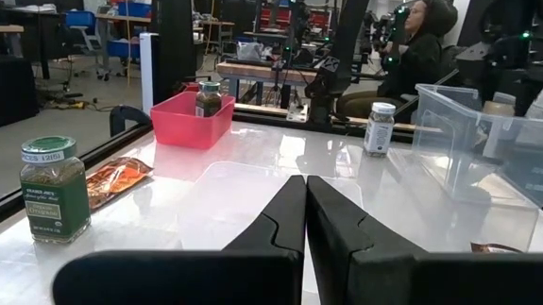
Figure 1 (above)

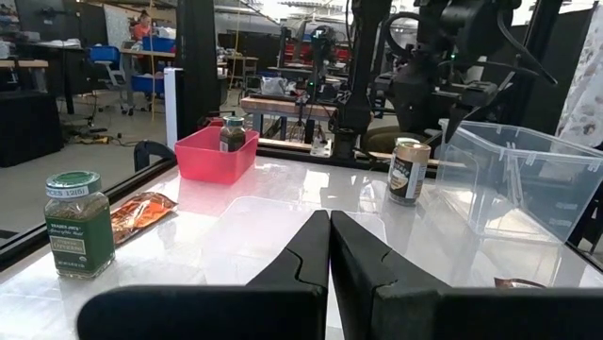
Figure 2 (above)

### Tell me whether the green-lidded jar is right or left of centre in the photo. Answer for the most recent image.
left

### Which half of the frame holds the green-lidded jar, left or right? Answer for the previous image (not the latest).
left

